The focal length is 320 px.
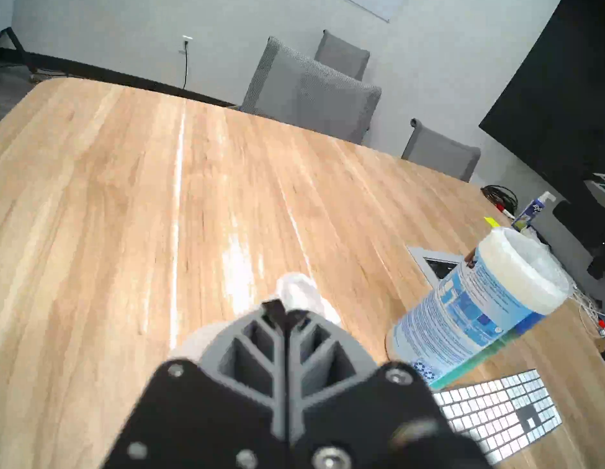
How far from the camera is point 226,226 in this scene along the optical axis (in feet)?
1.53

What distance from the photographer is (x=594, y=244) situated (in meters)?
0.98

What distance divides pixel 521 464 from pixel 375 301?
0.32 meters

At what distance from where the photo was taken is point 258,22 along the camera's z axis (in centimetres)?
218.7

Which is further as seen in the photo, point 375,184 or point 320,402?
point 375,184

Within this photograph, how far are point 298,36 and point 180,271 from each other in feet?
8.32

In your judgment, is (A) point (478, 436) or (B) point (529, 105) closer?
(A) point (478, 436)

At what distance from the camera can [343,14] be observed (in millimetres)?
2285

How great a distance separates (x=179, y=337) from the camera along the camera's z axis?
0.31 metres

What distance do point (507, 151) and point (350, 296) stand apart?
1477 millimetres

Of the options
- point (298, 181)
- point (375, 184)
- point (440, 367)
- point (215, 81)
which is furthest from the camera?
point (215, 81)

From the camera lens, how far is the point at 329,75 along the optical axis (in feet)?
3.51

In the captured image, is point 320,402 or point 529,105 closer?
point 320,402

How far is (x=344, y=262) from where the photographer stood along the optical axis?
532 mm

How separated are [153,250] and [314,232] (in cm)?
27.7

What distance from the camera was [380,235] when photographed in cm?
65.8

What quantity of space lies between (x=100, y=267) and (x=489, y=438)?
0.54 metres

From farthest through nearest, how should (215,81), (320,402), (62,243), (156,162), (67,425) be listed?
(215,81) > (156,162) > (62,243) > (67,425) > (320,402)

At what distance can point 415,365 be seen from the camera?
38.1cm

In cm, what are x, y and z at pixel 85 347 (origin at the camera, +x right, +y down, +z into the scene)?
(-20.1, 10.6, 26.2)

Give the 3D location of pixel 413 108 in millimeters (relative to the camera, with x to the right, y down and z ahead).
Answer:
(777, -875, 2118)

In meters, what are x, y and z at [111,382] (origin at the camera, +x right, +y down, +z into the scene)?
(-0.168, 0.133, 0.253)

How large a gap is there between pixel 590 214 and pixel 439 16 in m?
1.71
